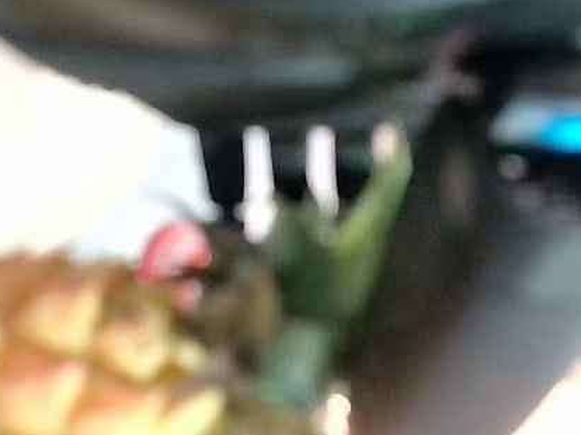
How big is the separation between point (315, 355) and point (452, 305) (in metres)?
0.040

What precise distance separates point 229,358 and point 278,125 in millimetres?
51

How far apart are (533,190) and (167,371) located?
7.2cm

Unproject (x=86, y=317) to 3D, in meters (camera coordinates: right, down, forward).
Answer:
(-0.038, 0.019, 0.082)

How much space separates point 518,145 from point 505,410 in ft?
0.131

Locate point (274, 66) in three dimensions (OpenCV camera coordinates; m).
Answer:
(-0.002, -0.019, 0.058)

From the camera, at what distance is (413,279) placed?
0.196 ft

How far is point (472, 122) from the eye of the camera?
2.04 inches

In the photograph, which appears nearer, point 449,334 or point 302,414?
point 449,334

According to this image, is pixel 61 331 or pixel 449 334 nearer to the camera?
pixel 449 334

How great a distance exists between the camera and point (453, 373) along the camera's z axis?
0.059 m

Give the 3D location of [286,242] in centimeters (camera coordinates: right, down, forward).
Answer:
(-0.1, 0.6, 9.7)

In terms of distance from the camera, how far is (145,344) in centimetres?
8.4

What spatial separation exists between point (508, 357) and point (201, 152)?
0.087 m

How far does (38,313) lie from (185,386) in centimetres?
2.9

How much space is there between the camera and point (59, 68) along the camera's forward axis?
0.063 metres

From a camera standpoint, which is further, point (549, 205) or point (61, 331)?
point (61, 331)

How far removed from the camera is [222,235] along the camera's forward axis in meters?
0.106

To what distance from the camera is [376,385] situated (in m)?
0.072

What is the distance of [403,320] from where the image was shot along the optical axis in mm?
63

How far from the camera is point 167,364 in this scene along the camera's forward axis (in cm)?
8.5
